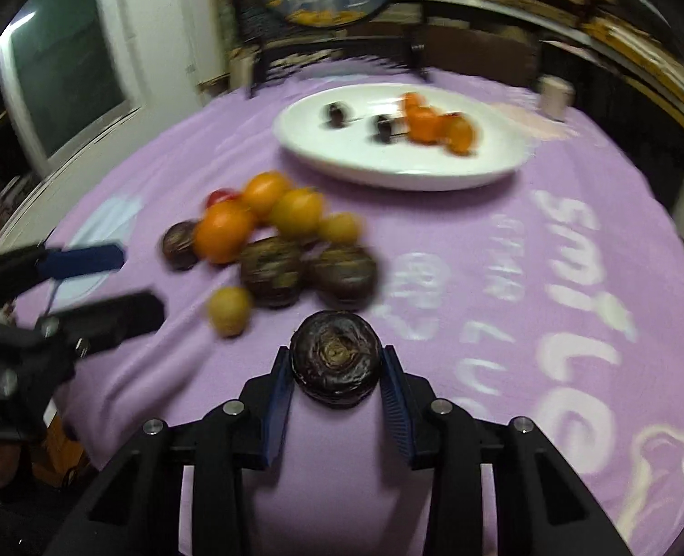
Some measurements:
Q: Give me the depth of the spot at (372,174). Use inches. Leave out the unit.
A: 7.1
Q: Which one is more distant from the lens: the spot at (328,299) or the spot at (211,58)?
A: spot at (211,58)
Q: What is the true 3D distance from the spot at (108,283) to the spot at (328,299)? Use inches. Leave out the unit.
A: 7.4
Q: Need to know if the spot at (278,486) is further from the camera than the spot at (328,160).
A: nope
